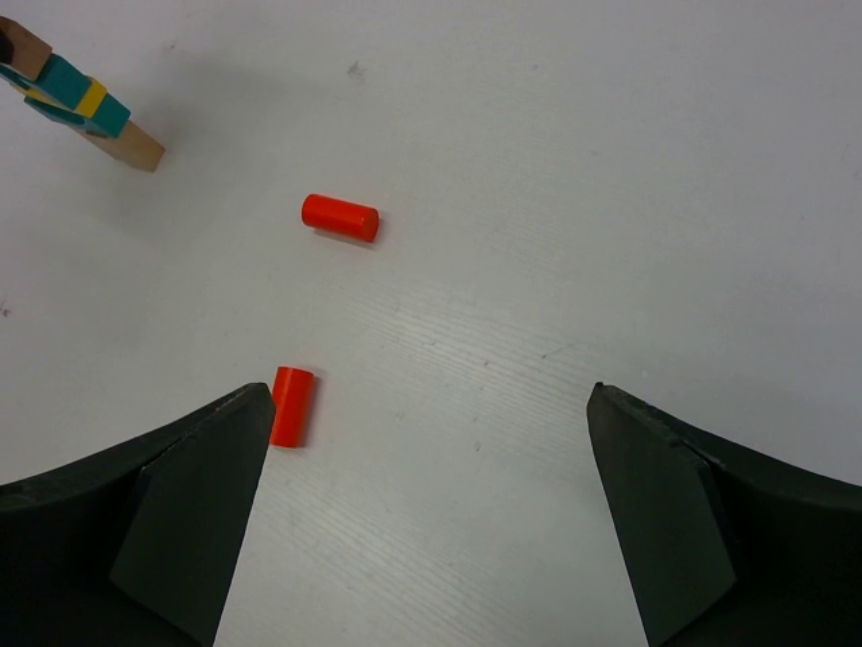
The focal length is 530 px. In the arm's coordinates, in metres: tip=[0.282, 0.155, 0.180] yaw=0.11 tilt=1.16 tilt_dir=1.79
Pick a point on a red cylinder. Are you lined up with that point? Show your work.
Red cylinder: pixel (327, 214)
Where the gripper would land, going straight down: (500, 440)
Gap right in the picture ≈ -0.109 m
Gap up in the picture ≈ 0.150 m
Picture right, in the arm's axes = (cos(yaw), sin(yaw)) = (cos(0.11), sin(0.11)) = (0.994, 0.110)
Picture up, in the arm's axes = (-sin(yaw), cos(yaw)) = (-0.110, 0.994)
Move = gap right × picture right + gap up × picture up = -0.109 × (0.994, 0.110) + 0.150 × (-0.110, 0.994) = (-0.125, 0.137) m
Target = tip + move = (0.282, 0.155) + (-0.125, 0.137) = (0.157, 0.292) m
Distance to move = √((-0.125)² + 0.137²) = 0.185 m
Lined up (within 0.02 m)? 0.185 ≥ 0.02, so no
